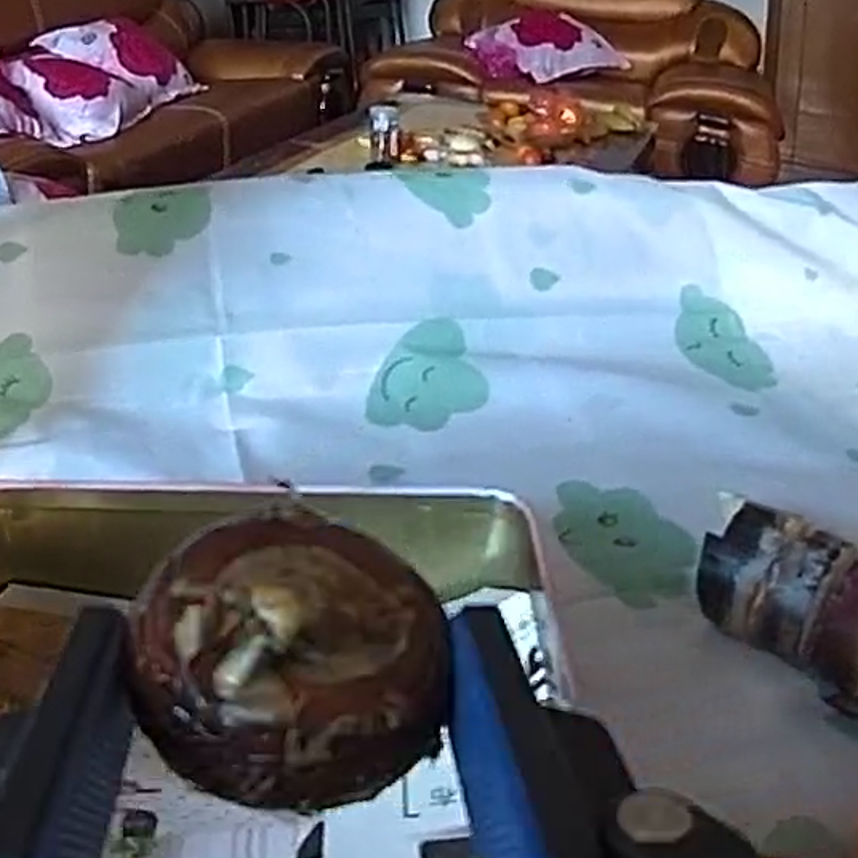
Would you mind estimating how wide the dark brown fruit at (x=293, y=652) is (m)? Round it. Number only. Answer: 0.04
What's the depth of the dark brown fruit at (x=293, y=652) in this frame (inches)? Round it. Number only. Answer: 4
